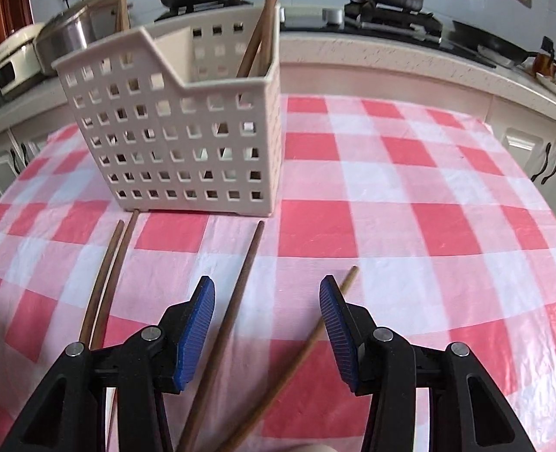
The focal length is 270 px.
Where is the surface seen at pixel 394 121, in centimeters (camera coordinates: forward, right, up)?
(32.0, 16.0, 14.1)

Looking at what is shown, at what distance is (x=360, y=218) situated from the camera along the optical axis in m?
0.203

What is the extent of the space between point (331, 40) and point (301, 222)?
279 millimetres

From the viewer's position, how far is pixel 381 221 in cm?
20.1

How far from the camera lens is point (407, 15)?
40.6cm

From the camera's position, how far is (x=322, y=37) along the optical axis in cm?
31.4

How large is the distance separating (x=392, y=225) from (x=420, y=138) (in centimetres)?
17.0

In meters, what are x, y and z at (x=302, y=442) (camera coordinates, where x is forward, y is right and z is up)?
(0.103, 0.014, -0.110)

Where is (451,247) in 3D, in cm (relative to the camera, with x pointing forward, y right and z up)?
(17.9, 13.8, -1.8)

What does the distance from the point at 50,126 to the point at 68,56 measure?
0.496m

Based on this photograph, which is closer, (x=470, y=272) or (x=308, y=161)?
(x=470, y=272)

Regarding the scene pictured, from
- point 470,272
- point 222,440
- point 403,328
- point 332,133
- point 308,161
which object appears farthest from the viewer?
point 332,133

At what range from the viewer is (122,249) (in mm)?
185

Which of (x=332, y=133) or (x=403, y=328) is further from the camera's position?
(x=332, y=133)

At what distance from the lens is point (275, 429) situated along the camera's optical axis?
0.108m

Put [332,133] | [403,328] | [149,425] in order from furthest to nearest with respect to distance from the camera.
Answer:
1. [332,133]
2. [403,328]
3. [149,425]

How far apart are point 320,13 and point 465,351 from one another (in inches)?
37.59

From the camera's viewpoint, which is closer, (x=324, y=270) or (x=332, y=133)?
(x=324, y=270)

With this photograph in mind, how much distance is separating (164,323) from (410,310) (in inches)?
5.59

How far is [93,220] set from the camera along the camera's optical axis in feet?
0.699

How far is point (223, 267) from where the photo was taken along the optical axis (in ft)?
0.582

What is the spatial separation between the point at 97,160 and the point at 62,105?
1.313ft

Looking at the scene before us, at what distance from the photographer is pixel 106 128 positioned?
0.491 ft
